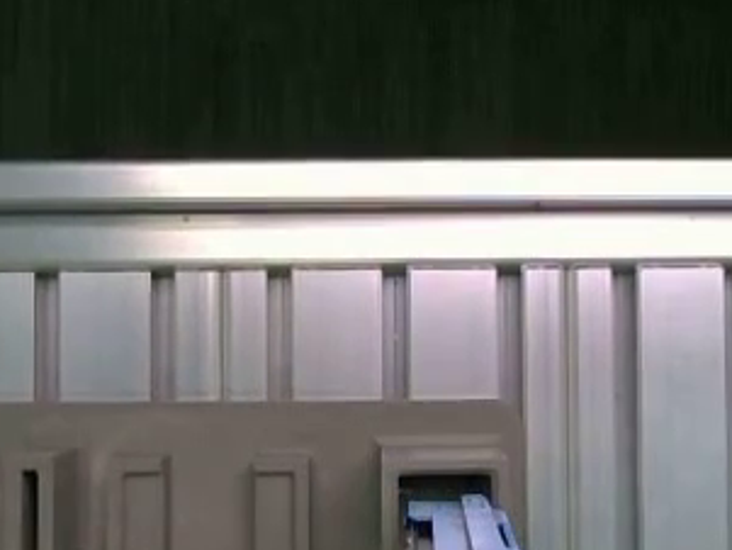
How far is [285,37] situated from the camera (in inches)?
45.63

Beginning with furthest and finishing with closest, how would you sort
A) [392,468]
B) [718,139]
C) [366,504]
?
[718,139], [366,504], [392,468]

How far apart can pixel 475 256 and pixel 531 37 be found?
2.901 ft

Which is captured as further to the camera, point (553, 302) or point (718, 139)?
point (718, 139)

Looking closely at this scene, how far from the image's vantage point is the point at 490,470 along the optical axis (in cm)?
29.7

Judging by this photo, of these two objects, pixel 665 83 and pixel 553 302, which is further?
pixel 665 83

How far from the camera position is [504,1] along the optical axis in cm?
116.0

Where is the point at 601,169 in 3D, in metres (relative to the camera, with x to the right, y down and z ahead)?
(0.083, -0.037, 0.332)

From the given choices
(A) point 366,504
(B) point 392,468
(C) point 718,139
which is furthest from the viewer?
(C) point 718,139

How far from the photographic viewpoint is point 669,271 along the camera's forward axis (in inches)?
13.01

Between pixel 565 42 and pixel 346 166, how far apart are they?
890mm

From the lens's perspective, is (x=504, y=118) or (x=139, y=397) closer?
(x=139, y=397)

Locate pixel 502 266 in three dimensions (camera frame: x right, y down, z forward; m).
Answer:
(0.048, -0.003, 0.333)

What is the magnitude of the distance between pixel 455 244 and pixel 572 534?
0.108 meters

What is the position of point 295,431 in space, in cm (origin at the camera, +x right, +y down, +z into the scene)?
(-2.3, 5.2, 32.1)

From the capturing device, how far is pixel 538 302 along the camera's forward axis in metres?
0.331

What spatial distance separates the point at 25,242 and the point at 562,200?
0.186 metres

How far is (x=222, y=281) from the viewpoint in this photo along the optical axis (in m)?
0.334

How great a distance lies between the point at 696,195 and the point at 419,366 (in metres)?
0.114

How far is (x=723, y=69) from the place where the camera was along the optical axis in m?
1.151

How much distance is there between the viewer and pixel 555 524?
326 millimetres

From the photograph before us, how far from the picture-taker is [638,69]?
45.32 inches

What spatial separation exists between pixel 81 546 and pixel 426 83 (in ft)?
2.972
